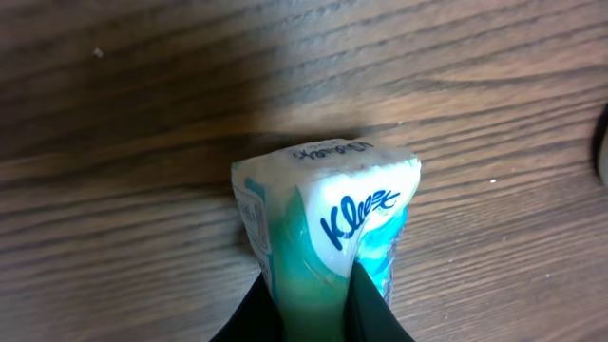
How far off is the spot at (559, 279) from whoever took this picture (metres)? approx. 0.168 metres
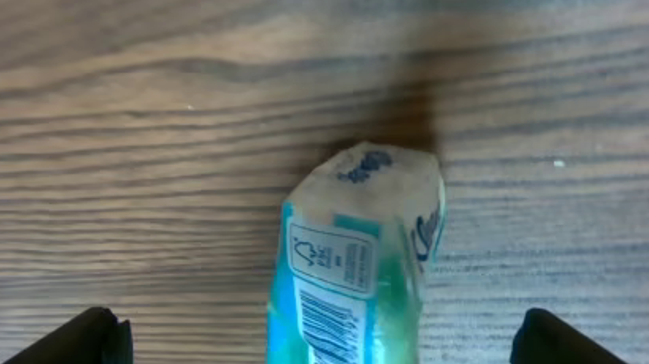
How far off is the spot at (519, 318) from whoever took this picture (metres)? approx. 0.150 metres
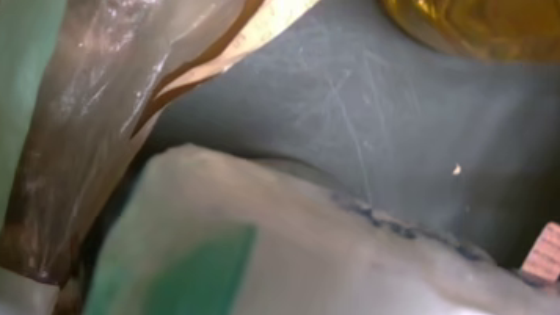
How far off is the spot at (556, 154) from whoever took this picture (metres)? approx. 0.142 metres
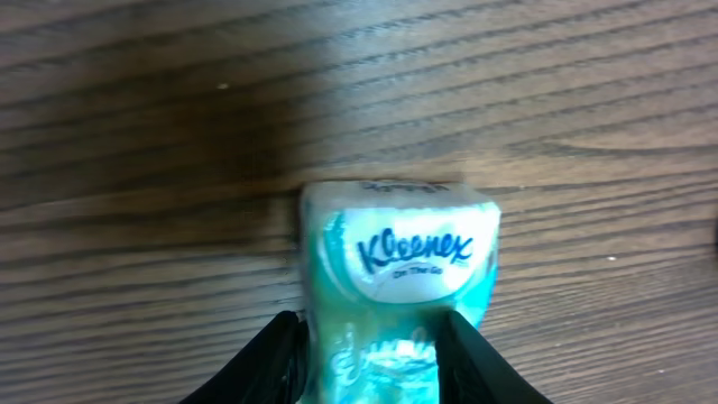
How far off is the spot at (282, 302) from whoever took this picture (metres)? approx. 0.118 metres
